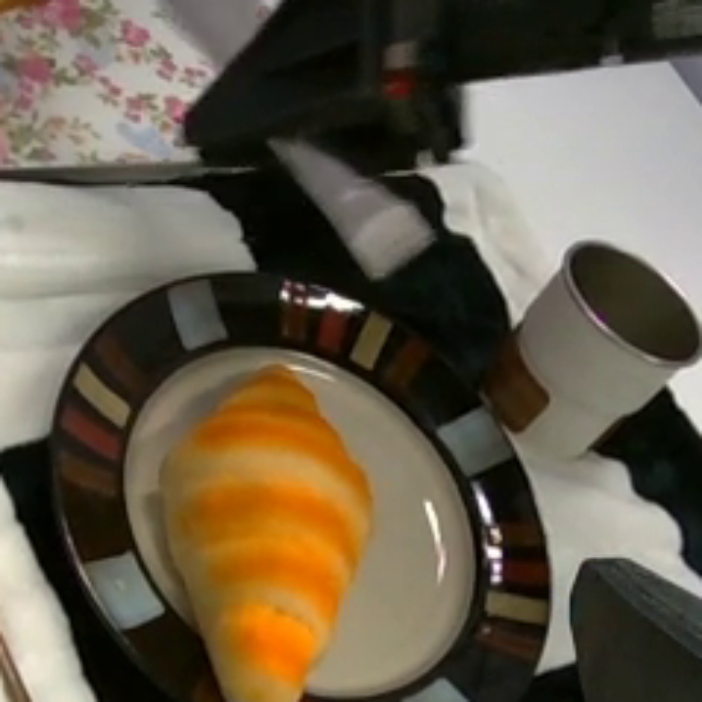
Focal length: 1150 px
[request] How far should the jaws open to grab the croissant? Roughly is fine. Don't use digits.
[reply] Seventy-five millimetres.
